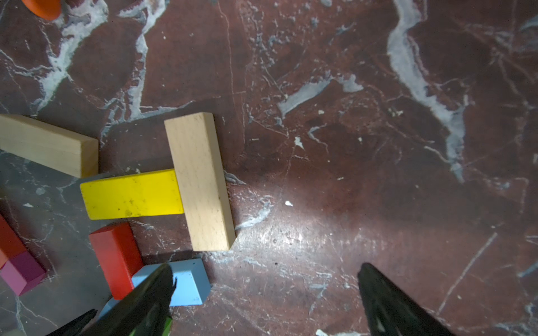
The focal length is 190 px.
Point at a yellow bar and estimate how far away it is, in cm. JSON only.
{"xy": [144, 194], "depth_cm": 14.1}
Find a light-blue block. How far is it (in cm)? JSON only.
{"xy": [193, 288], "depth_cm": 14.6}
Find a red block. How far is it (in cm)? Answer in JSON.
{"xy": [113, 242], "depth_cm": 15.5}
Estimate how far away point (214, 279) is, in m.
0.159
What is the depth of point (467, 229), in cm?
11.2
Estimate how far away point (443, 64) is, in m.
0.100
